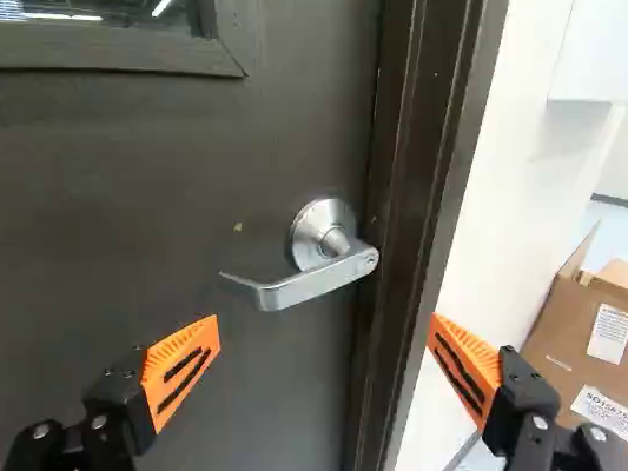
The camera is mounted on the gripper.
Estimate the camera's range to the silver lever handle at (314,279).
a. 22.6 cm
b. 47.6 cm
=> a.
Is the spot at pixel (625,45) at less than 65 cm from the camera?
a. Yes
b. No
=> a.
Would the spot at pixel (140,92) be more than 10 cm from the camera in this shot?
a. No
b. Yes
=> b.
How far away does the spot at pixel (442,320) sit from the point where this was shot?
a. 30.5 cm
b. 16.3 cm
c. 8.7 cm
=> b.
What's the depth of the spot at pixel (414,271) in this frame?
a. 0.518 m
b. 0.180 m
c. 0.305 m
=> c.
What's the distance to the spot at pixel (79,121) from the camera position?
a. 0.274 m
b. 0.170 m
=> b.
